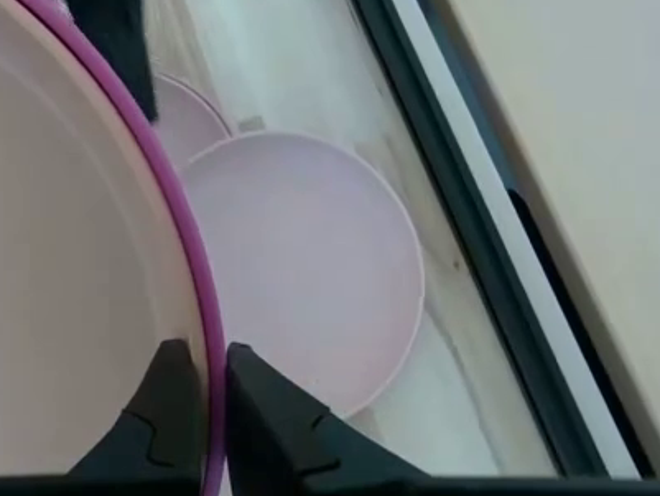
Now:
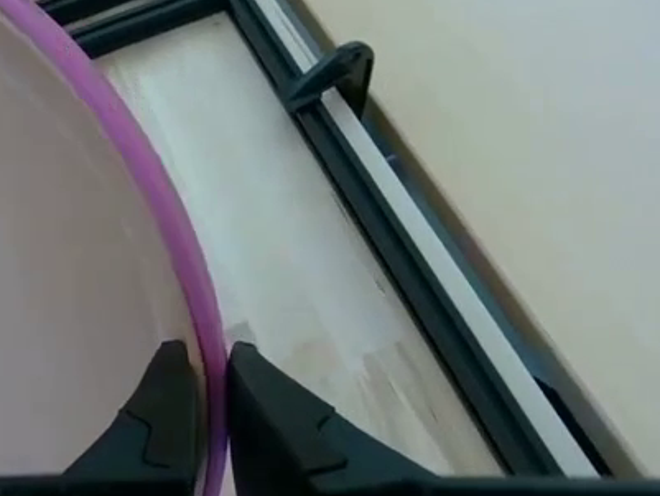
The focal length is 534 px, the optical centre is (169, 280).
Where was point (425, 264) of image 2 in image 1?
[412, 66]
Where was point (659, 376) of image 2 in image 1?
[589, 164]
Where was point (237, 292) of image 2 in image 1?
[248, 91]
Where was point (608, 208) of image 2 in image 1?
[588, 17]
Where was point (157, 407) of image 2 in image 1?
on the gripper
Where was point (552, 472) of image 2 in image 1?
[483, 231]
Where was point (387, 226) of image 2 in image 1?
[385, 32]
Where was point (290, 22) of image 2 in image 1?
out of view
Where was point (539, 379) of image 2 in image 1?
[491, 166]
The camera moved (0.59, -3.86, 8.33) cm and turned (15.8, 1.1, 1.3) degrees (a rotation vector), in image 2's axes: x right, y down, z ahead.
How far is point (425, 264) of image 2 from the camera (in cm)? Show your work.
Match in image 1: (412, 66)
Lens distortion: small
With the camera's turn undone = (412, 66) rotated by (-15.8, -1.1, -1.3) degrees = (381, 220)
Shift in x = 381 − 425 = -44 px
Pixels from centre = 381 − 169 = 212 px
Depth = (focal length × move right − pixels from centre × move ahead) ÷ shift = (534 × 0.59 − 212 × 8.33) ÷ (-44) = (315.06 − 1765.96) ÷ (-44) = -1450.9 ÷ (-44) = 33.0 cm
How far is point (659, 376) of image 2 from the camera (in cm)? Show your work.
Match in image 1: (589, 164)
Lens distortion: small
With the camera's turn undone = (589, 164) rotated by (-15.8, -1.1, -1.3) degrees = (562, 305)
Shift in x = 562 − 659 = -97 px
Pixels from centre = 562 − 169 = 393 px
Depth = (focal length × move right − pixels from centre × move ahead) ÷ shift = (534 × 0.59 − 393 × 8.33) ÷ (-97) = (315.06 − 3273.69) ÷ (-97) = -2958.63 ÷ (-97) = 30.5 cm
